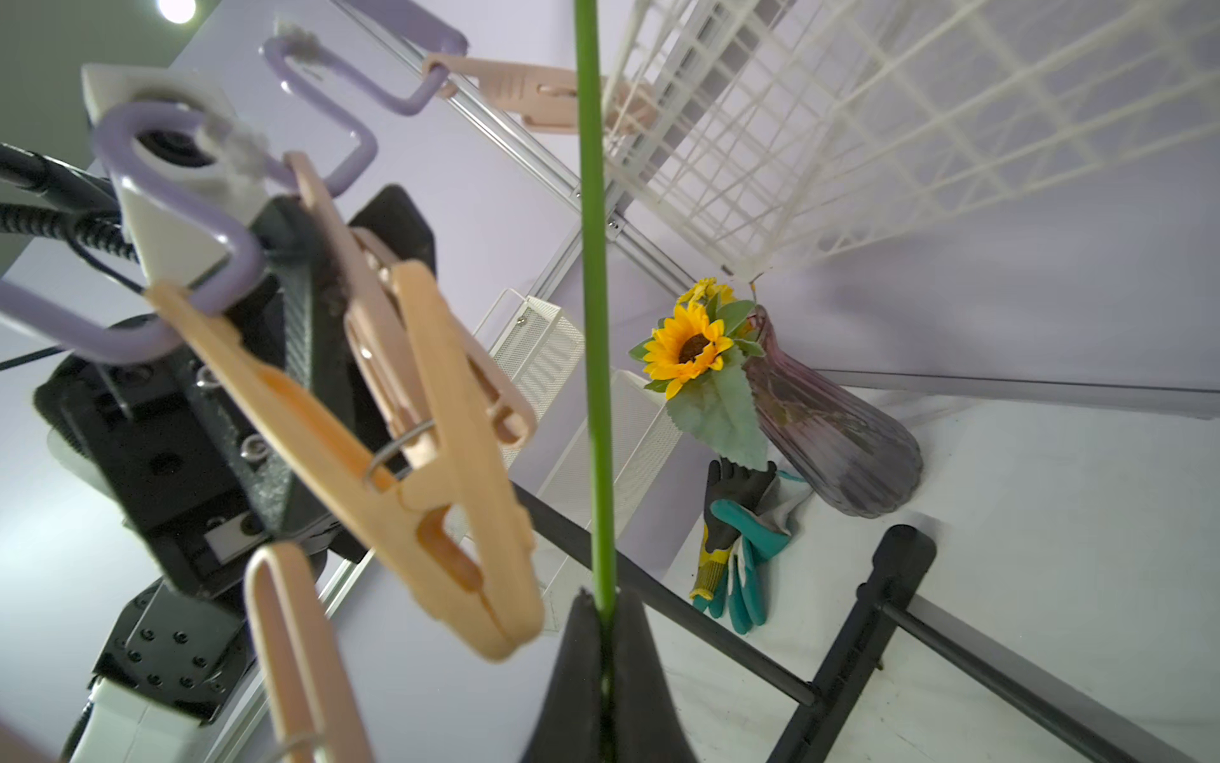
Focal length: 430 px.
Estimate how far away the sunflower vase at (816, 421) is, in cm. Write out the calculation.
Actual span: about 8.2 cm
Edges: (786, 459), (844, 389)
Apparent span = sqrt((844 - 786)^2 + (459 - 389)^2) = 91 px
Distance = focal length * actual span / apparent span = 430 * 8.2 / 91 = 38.7 cm
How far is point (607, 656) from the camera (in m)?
0.08
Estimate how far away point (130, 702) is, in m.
0.20
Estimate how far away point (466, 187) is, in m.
0.62
